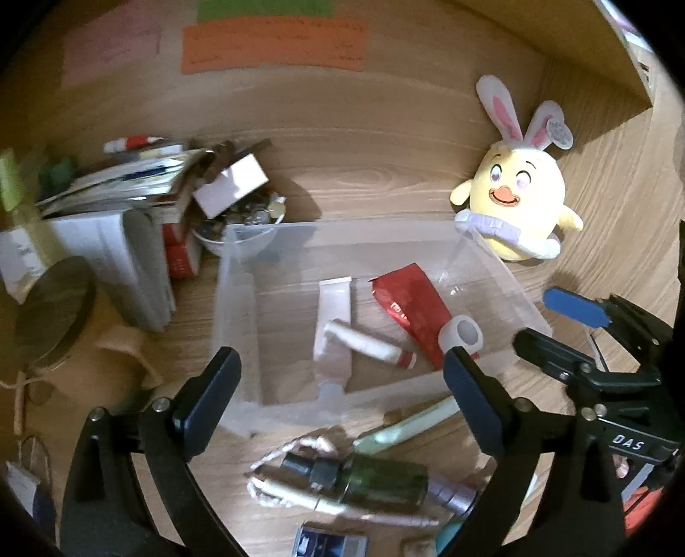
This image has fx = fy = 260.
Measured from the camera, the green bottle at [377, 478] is 4.9 in away.
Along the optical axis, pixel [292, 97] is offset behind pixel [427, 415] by 2.6 in.
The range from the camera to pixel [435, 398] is 7.9 in.
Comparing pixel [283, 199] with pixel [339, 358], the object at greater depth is pixel [283, 199].
